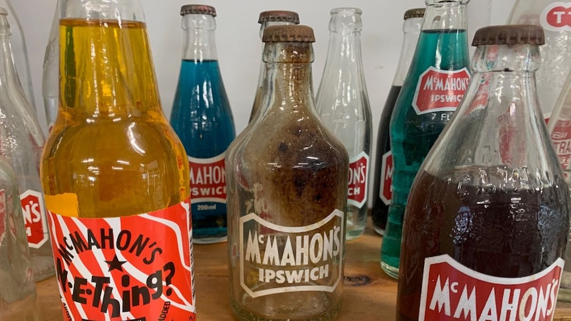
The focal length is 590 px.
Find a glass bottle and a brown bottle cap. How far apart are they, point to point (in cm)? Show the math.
Glass bottle: pixel (204, 124), depth ≈ 45.8 cm
Brown bottle cap: pixel (509, 35), depth ≈ 27.3 cm
Gap across the image ≈ 17.0 cm
Depth gap = 45.8 − 27.3 = 18.5 cm
Total distance = √(gap across the image² + depth gap²) = √(17.0² + 18.5²) = 25.1 cm
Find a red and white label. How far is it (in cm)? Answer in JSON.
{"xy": [34, 218], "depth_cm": 40.0}
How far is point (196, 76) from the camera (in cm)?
46.5
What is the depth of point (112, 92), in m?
0.306
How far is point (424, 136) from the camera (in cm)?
38.3
